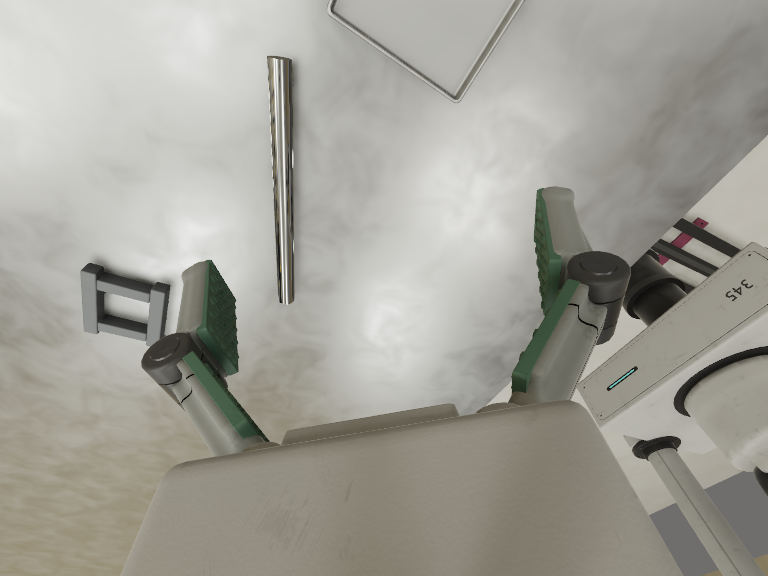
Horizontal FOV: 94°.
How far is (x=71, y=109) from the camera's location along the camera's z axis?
31.6 cm

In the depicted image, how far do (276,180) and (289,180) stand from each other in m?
0.01

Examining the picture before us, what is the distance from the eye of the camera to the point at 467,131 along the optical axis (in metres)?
0.35

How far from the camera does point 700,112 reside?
34.6 cm

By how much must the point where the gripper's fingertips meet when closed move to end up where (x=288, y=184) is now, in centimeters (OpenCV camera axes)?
(-9.0, -8.5, 19.4)

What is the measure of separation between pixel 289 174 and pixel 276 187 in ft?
0.06

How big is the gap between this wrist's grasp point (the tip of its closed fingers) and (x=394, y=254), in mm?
273

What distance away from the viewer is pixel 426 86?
32.0 cm

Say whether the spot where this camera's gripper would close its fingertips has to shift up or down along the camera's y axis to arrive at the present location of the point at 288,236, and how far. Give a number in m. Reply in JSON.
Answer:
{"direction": "up", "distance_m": 0.038}

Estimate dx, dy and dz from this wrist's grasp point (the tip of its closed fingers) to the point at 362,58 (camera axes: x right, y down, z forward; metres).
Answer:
(-0.014, -0.179, 0.147)

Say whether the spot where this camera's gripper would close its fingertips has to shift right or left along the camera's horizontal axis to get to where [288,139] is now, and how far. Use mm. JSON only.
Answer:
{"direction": "left", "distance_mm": 83}

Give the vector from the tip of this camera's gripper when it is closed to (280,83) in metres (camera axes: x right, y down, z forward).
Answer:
(-0.082, -0.153, 0.139)

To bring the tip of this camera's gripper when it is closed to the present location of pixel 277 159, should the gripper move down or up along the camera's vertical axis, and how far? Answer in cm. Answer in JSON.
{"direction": "up", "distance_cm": 10.3}

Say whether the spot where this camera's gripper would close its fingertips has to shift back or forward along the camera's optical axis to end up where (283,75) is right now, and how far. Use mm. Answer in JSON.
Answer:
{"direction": "forward", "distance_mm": 136}

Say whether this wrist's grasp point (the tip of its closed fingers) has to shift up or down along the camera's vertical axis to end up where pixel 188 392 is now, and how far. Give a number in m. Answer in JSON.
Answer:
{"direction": "down", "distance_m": 0.048}

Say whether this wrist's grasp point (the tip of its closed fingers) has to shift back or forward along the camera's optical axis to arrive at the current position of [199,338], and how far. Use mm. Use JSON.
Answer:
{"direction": "back", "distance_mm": 38}

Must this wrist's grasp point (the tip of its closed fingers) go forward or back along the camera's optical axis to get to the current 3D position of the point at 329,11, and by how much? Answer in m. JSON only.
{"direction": "forward", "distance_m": 0.115}

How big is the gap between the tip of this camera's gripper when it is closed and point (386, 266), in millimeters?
281

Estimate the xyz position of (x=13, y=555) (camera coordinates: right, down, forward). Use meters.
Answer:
(-0.991, 0.716, 0.951)

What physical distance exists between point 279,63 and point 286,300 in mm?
251
